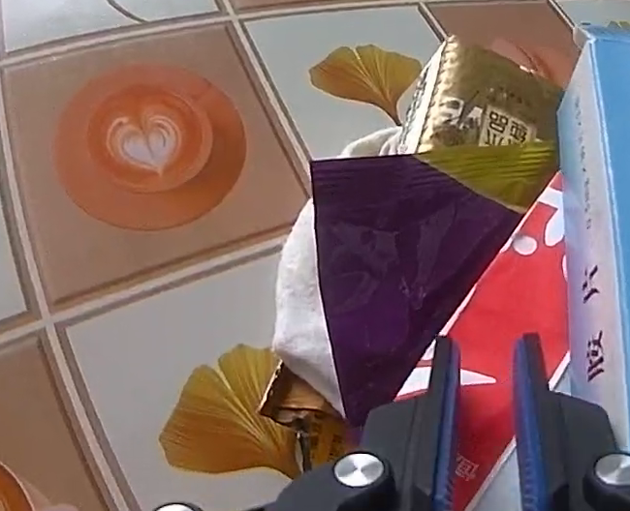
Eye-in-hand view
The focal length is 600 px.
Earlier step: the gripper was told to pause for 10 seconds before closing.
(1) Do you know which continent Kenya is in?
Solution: Kenya is in Africa.
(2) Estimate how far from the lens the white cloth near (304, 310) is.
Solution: 157mm.
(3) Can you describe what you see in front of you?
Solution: My gripper is over a pile of packets and wrappers, with a light-blue box on the right and something white and cloth-like underneath, all on a tile-patterned surface printed with coffee cups and yellow leaves.
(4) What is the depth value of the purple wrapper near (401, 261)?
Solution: 135mm.
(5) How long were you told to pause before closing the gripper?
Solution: I was told to pause for 10 seconds.
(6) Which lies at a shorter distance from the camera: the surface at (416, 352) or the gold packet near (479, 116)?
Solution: The surface at (416, 352).
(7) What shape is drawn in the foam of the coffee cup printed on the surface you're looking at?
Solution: It's a heart shape.
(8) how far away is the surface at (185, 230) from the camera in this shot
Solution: 179mm.
